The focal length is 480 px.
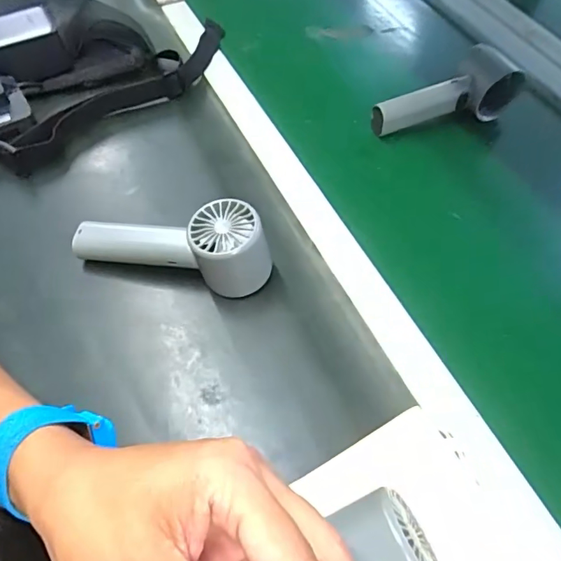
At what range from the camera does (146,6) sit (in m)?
0.604

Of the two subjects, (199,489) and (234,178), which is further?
(234,178)

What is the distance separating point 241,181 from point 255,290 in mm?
129

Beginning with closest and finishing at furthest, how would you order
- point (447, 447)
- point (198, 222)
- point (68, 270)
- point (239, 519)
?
point (239, 519), point (447, 447), point (198, 222), point (68, 270)

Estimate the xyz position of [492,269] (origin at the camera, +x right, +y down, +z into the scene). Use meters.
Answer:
(0.190, -0.010, 0.427)

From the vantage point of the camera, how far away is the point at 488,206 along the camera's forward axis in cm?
44.4

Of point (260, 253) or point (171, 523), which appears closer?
point (171, 523)

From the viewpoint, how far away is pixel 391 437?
0.314m

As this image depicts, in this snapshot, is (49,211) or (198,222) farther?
(49,211)

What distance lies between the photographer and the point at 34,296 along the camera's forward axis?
0.392 meters

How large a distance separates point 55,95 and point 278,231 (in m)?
0.296

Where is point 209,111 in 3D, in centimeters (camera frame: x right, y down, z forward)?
(-7.5, -17.7, 50.1)

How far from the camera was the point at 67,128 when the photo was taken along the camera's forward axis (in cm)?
46.8

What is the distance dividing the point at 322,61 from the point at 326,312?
447 mm

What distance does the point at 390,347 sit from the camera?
35.5cm

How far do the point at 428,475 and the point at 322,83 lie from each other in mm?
579

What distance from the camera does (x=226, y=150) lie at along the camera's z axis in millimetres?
471

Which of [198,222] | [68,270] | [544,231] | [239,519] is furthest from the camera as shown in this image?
[544,231]

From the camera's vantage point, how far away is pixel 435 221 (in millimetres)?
443

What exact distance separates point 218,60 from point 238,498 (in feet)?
1.670

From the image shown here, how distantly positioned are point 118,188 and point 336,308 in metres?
0.247

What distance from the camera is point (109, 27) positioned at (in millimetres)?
530

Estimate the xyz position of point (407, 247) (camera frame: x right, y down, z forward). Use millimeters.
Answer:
(119, -32, 448)
